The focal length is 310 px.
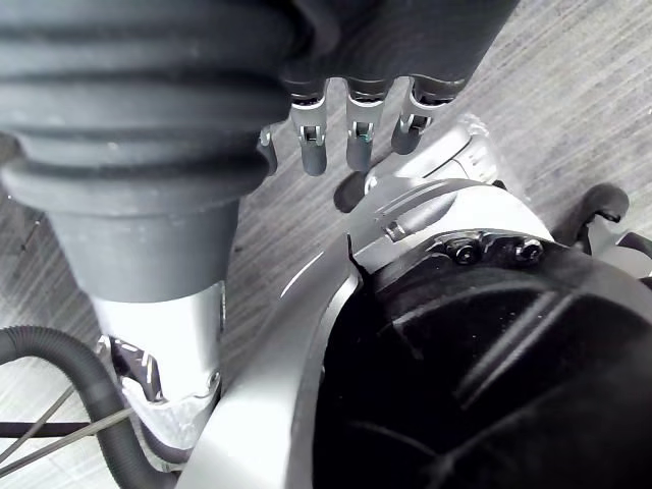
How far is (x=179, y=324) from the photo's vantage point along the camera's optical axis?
6.7 centimetres

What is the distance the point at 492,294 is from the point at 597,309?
1.34 inches

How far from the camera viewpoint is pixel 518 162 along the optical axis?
1.709ft

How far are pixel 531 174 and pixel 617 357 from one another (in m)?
0.53

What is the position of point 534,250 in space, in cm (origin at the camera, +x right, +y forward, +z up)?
(7.6, 10.7, 0.2)

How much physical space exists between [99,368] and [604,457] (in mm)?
705

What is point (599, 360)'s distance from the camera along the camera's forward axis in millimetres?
102

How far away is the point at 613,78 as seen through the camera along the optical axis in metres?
0.45

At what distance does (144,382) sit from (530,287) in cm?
12.0

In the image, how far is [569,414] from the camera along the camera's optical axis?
0.336ft

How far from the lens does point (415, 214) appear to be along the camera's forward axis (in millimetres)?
123

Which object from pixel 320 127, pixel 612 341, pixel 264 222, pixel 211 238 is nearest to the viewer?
pixel 211 238

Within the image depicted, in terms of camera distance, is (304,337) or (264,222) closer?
(304,337)

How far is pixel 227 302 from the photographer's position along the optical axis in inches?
31.11

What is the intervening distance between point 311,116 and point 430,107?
5.0 centimetres

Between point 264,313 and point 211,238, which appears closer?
point 211,238

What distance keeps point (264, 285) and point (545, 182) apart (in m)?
0.60

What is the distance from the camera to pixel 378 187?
0.19 m

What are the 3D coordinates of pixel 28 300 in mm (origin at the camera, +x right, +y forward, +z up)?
(-959, 1013, -145)

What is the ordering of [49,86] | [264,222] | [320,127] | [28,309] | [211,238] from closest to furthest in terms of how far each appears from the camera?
[49,86] → [211,238] → [320,127] → [264,222] → [28,309]

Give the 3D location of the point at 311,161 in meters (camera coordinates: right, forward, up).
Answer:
(-0.003, 0.170, 0.053)

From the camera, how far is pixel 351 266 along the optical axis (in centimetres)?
10.0

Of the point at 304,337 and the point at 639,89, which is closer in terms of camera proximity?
the point at 304,337
